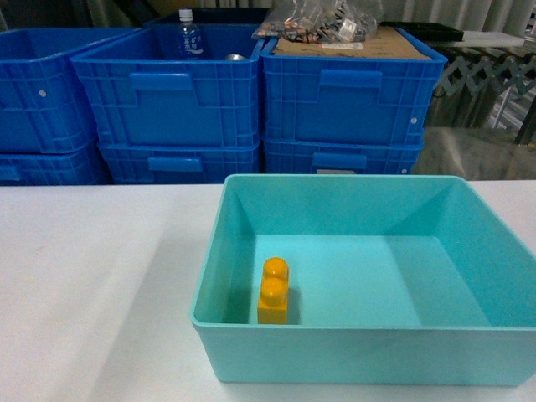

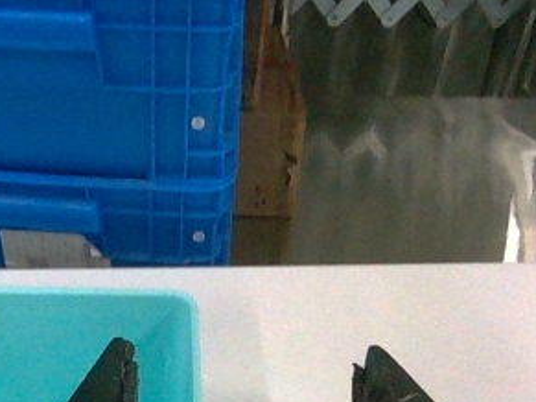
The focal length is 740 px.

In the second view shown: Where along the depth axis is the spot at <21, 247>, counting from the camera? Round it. 62 cm
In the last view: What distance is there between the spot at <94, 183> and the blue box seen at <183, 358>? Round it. 25 cm
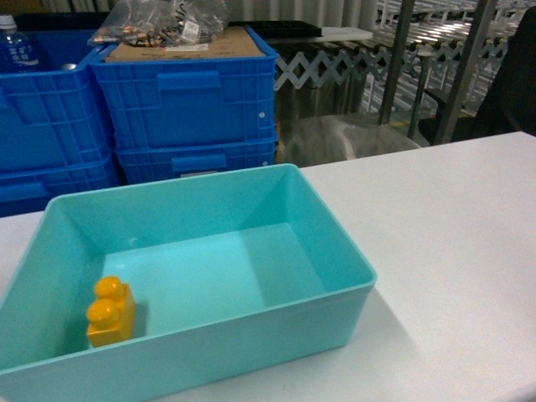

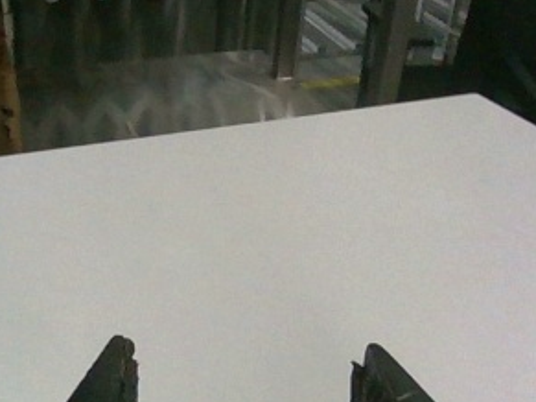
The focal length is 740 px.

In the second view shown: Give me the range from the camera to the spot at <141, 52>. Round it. 54 cm
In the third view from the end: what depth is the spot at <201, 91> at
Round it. 56 cm
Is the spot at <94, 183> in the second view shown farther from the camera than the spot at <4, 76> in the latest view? no
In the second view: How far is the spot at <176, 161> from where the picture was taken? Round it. 59 cm
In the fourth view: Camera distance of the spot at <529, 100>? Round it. 132 cm
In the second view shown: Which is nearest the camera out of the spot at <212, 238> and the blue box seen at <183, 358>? the blue box seen at <183, 358>
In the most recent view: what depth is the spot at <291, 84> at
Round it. 160 cm
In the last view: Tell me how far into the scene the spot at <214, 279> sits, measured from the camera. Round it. 55 cm
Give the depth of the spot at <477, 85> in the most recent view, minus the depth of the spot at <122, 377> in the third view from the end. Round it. 127 cm
